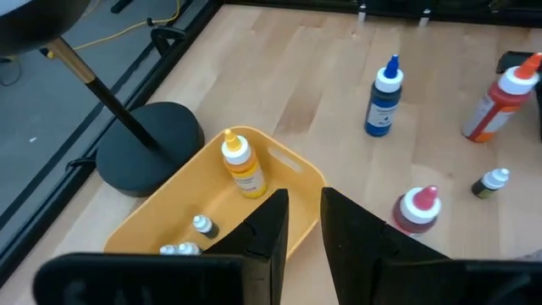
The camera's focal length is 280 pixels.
Between the yellow bottle seen at (241, 162) and the orange-topped bottle seen at (509, 92), which would min() with key set to pixel x return, the yellow bottle seen at (241, 162) or the orange-topped bottle seen at (509, 92)?
A. the orange-topped bottle B. the yellow bottle
B
If the robot grabbed at the view's centre and missed the orange-topped bottle seen at (509, 92), on which side of the orange-topped bottle seen at (509, 92) did that attempt land, right or left?
A. left B. right
A
